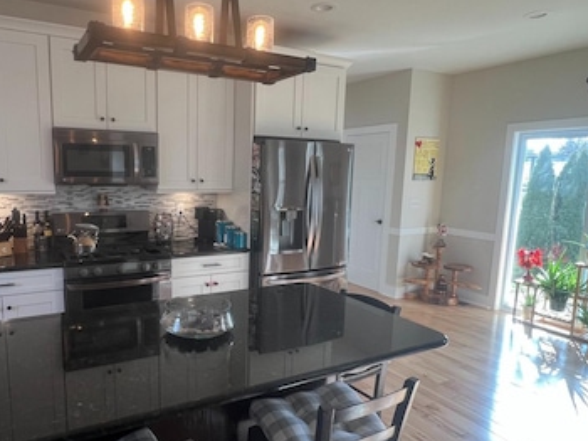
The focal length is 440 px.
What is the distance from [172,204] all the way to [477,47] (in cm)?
323

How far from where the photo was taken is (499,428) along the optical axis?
2.88 metres

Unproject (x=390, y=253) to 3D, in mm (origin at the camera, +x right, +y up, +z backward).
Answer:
(1126, -418, -5702)

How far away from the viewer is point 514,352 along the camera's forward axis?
4.14m

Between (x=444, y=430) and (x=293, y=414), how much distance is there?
1662 millimetres

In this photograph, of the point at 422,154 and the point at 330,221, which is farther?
the point at 422,154

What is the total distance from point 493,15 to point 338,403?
323 cm

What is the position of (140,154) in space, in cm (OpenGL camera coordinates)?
(-118, 50, -323)

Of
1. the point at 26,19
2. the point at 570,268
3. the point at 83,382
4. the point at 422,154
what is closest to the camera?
the point at 83,382

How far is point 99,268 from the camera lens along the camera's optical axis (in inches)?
112

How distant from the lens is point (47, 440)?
961 mm

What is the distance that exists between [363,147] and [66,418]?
17.6 feet

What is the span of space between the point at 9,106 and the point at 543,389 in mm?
4223

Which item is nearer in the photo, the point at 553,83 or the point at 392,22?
the point at 392,22

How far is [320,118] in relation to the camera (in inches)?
156

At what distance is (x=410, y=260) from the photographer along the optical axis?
577 cm

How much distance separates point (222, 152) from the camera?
146 inches

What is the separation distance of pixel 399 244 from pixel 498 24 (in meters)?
2.58

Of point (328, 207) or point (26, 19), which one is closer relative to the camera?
point (26, 19)

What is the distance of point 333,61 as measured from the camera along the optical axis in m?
3.93

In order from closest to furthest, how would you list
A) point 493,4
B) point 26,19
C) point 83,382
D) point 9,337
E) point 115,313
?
point 83,382
point 9,337
point 115,313
point 26,19
point 493,4

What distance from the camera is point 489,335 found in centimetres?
455

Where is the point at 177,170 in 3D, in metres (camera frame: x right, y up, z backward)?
(-0.98, 0.40, -3.51)
